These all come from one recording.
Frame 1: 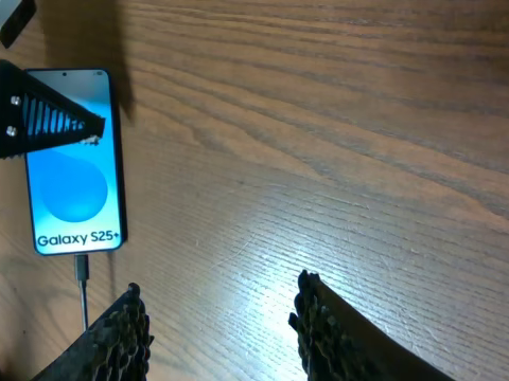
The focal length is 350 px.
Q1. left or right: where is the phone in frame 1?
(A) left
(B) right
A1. A

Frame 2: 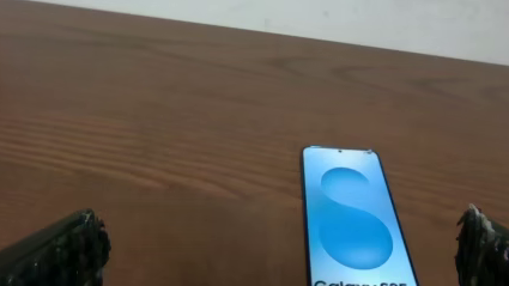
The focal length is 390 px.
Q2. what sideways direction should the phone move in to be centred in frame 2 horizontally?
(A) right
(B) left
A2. B

